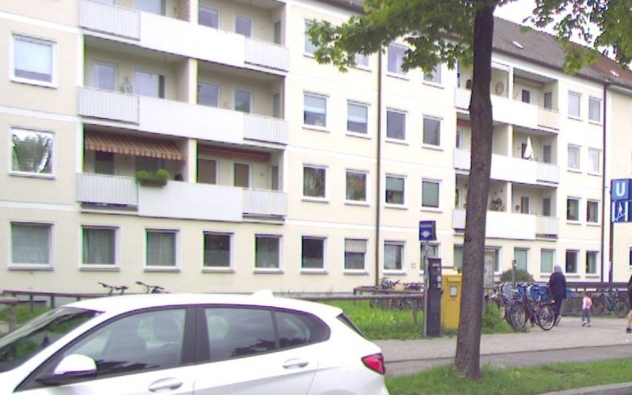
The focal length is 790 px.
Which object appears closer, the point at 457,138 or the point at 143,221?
the point at 143,221

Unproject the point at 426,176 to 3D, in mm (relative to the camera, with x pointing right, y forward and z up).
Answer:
(5293, 37387, 971)

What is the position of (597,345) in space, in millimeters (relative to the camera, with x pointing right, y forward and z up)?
(5729, 15236, -2882)

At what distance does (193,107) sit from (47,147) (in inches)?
212

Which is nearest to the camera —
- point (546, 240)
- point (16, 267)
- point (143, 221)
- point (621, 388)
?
point (621, 388)

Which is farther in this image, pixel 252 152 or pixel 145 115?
pixel 252 152

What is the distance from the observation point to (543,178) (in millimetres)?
43728

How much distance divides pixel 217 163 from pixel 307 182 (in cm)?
381

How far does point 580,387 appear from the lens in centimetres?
1014

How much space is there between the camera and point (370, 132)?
117 ft

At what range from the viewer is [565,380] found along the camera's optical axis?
10429 millimetres

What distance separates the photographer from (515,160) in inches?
1601

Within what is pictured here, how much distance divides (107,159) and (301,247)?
8622 millimetres

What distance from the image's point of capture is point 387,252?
119 ft

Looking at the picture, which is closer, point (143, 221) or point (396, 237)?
point (143, 221)

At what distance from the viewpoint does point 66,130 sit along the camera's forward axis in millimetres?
28491

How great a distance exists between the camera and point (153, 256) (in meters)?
30.3

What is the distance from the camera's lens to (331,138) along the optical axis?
113 ft

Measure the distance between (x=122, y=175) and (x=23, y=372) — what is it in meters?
25.1

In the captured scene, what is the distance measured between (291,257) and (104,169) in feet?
25.6

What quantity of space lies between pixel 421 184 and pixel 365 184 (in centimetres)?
310

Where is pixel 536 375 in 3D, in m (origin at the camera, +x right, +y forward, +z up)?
(3.12, 10.68, -2.42)

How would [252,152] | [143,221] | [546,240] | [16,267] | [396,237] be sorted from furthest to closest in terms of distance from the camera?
1. [546,240]
2. [396,237]
3. [252,152]
4. [143,221]
5. [16,267]
